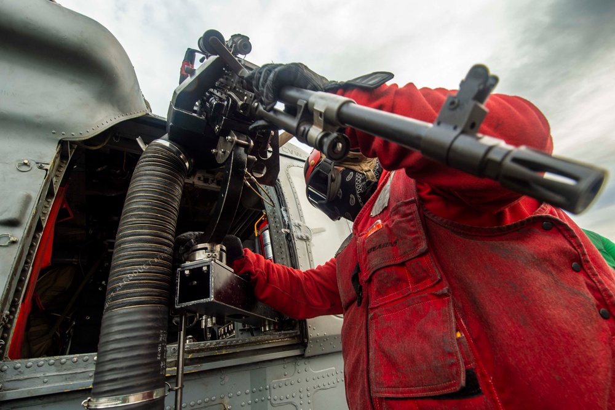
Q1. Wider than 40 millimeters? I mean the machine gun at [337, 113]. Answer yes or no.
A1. yes

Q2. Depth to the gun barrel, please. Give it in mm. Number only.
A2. 505

